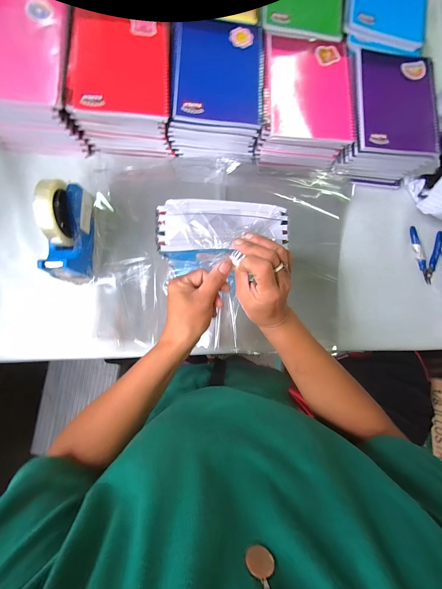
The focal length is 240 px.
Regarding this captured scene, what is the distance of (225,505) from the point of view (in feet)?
0.58

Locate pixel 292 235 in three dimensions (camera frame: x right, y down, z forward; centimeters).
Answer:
(16.1, -13.2, 53.2)

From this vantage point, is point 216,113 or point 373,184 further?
point 373,184

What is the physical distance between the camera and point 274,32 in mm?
422

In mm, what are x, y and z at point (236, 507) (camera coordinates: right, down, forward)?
(12, 158, 176)

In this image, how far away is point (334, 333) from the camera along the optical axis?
0.48 m

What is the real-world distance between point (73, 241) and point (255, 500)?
429mm

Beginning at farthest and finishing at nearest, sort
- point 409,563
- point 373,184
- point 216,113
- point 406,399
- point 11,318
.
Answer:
point 406,399, point 373,184, point 11,318, point 216,113, point 409,563

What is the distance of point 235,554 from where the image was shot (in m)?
0.15

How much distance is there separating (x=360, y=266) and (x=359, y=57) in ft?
1.25

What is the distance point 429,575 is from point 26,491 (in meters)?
0.30

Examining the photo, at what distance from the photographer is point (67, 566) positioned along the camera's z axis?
0.14 m

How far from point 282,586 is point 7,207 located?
2.083ft

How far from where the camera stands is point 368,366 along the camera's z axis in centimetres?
70.5

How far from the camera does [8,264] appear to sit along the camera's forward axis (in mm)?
450

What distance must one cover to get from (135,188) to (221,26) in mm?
314

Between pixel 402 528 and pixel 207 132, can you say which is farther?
pixel 207 132

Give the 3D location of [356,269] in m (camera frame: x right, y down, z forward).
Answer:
(0.285, -0.054, 0.503)

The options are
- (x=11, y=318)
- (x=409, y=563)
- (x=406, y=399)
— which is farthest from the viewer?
(x=406, y=399)

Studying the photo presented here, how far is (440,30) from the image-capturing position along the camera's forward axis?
603 mm

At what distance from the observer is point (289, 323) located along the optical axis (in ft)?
1.04

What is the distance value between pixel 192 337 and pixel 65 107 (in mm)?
420

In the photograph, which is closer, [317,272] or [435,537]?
[435,537]
